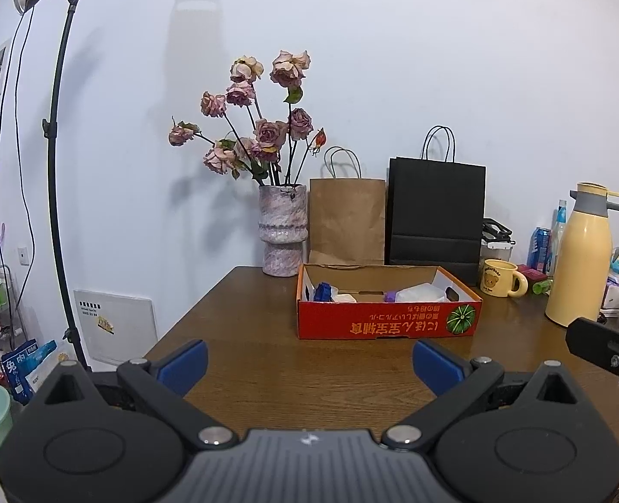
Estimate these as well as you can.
[request] So is pixel column 289, row 44 further from the camera than 400 mm, would you say? (Y/N)
[reply] Y
[request] At what distance from the camera does pixel column 490, row 121 appear? Use millimetres.
[reply] 807 mm or so.
[request] I'd like the distance from the camera to pixel column 231, row 16. Use millimetres.
[reply] 803 mm from the camera.
[request] How far is pixel column 397, row 275 from where the picture was taken? Use millimetres.
[reply] 737 mm or so.
[request] how much behind pixel column 277, row 391 is pixel column 353, row 14
Use millimetres.
[reply] The gap is 382 mm.
[request] Along the viewing direction, how far away is pixel column 121, row 222? Use millimetres.
[reply] Pixel column 121, row 222 sits about 998 mm away.
